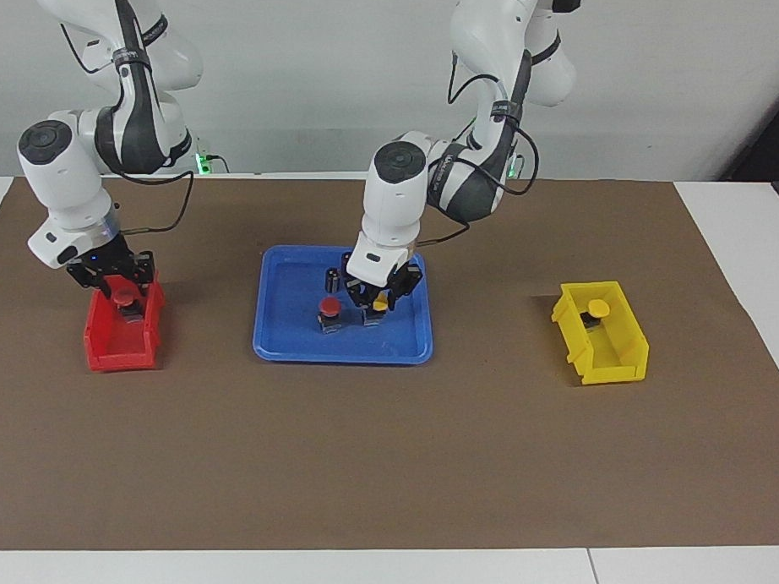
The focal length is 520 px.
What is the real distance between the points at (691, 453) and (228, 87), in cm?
159.2
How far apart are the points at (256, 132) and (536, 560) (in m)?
1.580
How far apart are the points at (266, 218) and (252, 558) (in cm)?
68.2
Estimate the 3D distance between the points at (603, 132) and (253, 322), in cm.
163.4
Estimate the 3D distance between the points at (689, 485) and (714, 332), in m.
0.335
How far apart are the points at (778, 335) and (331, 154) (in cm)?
143.2
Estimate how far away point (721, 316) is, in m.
1.042
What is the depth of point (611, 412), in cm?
91.8
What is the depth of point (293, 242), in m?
1.114
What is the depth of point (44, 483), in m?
0.835
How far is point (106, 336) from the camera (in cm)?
96.7
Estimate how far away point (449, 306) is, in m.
1.045
